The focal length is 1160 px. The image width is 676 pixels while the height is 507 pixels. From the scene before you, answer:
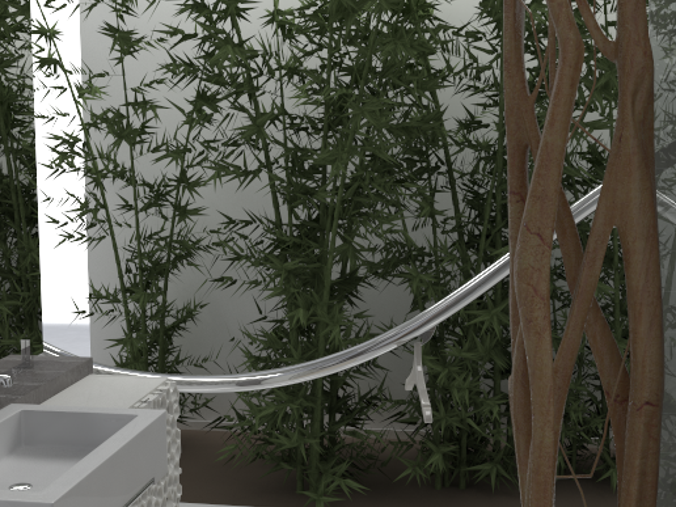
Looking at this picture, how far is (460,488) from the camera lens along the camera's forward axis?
17.6 feet

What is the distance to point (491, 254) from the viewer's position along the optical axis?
502cm

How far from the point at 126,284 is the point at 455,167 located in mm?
1896

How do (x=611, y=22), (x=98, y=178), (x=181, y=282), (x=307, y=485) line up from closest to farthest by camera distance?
(x=611, y=22)
(x=307, y=485)
(x=98, y=178)
(x=181, y=282)

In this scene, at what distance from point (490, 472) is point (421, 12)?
2.11 m

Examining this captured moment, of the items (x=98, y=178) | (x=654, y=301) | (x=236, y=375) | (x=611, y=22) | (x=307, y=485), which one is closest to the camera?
(x=654, y=301)

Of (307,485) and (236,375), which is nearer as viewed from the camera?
(236,375)

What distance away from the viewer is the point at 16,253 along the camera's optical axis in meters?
3.06

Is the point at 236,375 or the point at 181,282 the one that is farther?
the point at 181,282

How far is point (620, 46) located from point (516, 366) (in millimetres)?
575

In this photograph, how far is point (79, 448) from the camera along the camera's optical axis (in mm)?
2682

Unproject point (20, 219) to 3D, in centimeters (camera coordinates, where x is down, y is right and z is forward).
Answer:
(-9, -85, 308)

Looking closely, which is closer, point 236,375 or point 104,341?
point 236,375

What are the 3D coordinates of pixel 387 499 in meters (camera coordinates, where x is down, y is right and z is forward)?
(1.09, 0.22, 5.22)

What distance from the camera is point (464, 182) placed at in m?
5.47

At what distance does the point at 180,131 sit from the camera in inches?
242

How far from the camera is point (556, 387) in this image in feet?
6.48

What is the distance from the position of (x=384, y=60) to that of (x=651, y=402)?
358cm

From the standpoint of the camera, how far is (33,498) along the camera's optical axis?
2077 millimetres

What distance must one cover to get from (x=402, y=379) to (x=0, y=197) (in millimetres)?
3481

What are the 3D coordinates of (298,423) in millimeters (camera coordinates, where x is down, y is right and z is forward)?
(767, -182, 5265)

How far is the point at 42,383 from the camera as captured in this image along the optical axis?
296 cm

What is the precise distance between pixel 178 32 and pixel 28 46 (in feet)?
7.82
